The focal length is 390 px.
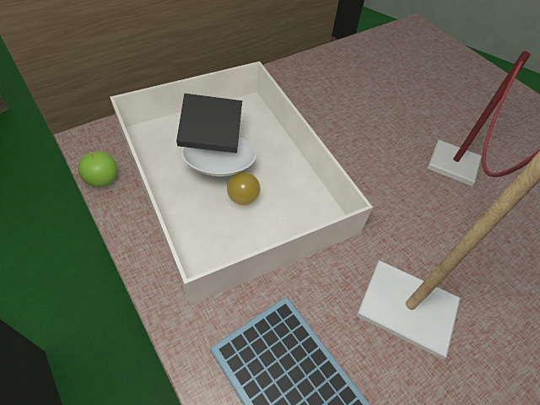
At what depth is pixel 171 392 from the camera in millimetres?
1267

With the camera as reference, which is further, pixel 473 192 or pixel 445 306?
pixel 473 192

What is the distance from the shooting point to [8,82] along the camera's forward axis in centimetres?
209.4

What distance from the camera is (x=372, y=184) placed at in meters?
0.729

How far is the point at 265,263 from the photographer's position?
57.8cm

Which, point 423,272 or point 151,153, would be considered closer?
point 423,272

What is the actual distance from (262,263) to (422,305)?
0.242 m

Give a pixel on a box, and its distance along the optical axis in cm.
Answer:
[209,123], 67.5 cm

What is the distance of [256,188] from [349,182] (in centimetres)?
15.1

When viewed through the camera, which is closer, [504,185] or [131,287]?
[131,287]

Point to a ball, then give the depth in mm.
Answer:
(243, 188), 635 mm

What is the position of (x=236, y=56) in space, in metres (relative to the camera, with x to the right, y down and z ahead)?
(-0.109, -0.478, 1.286)

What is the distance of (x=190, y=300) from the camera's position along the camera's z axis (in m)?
0.557

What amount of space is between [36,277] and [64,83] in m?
0.801

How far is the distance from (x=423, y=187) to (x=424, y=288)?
26.7 cm

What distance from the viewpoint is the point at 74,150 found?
0.729m

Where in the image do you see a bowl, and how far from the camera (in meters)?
(220, 159), 0.693 meters

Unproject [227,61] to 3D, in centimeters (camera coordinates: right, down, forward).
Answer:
(-13.8, -45.9, 128.0)

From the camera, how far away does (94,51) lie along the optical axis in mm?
1015

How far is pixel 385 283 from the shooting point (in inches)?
23.43
